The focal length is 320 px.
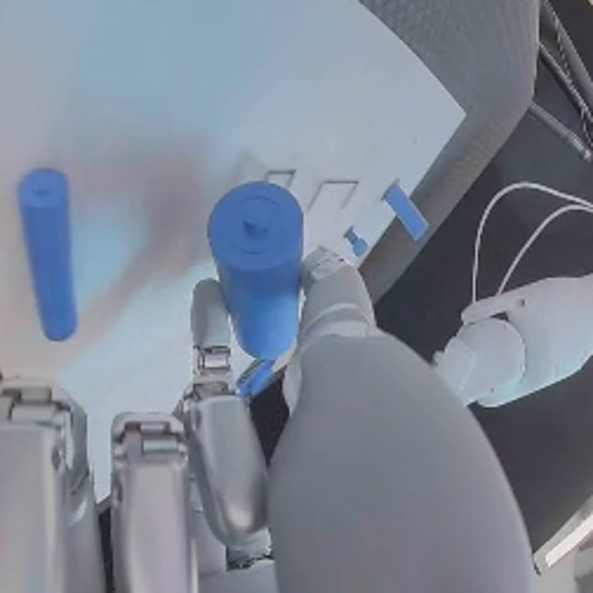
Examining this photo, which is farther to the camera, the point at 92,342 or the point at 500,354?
the point at 500,354

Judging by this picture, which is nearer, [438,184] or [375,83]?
[375,83]

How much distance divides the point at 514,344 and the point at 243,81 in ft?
1.264

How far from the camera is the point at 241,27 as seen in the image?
0.094 meters

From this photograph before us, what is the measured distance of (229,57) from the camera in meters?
0.099

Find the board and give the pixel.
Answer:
[123, 29]

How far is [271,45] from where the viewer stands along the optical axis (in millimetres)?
107

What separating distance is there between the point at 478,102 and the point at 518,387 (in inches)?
11.05

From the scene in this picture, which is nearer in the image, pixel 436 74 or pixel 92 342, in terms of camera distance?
pixel 92 342

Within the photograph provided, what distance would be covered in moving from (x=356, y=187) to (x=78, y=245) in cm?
19.0

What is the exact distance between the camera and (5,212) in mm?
69

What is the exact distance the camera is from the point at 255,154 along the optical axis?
0.141m

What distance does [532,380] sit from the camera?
0.346 m

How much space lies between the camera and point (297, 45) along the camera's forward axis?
11.5cm

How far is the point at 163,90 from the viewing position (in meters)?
0.089

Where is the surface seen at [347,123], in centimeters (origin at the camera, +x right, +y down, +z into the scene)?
(2.9, -8.0, 17.6)

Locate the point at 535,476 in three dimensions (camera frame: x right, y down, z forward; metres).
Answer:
(0.882, 0.471, 0.888)

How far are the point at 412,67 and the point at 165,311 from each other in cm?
19.1
